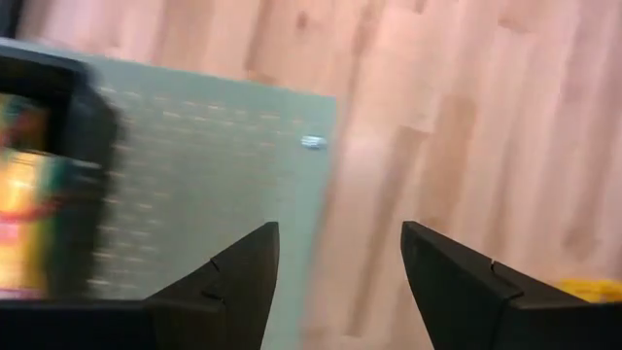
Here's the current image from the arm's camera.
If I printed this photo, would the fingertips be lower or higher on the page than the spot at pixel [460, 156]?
lower
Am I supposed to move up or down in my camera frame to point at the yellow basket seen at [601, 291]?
down
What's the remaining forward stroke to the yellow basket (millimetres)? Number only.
193
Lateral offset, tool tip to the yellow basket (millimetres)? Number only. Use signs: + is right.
314
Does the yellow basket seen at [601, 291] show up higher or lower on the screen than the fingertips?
lower
